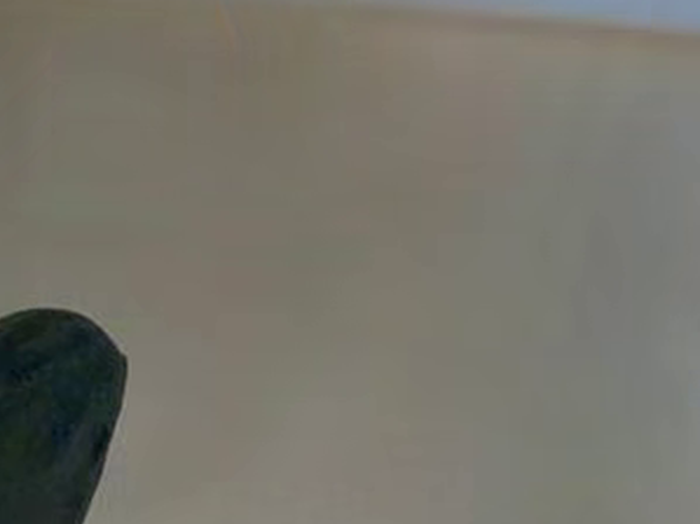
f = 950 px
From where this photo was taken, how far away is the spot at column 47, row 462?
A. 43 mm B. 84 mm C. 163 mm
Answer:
B. 84 mm
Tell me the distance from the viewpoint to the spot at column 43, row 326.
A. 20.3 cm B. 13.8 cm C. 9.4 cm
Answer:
C. 9.4 cm
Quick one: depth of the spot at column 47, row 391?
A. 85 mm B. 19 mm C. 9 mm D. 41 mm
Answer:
A. 85 mm
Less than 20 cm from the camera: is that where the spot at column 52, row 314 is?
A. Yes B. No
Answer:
A. Yes
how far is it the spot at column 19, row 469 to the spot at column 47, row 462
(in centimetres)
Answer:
0.7 cm
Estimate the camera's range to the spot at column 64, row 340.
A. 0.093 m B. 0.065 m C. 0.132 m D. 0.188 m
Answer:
A. 0.093 m
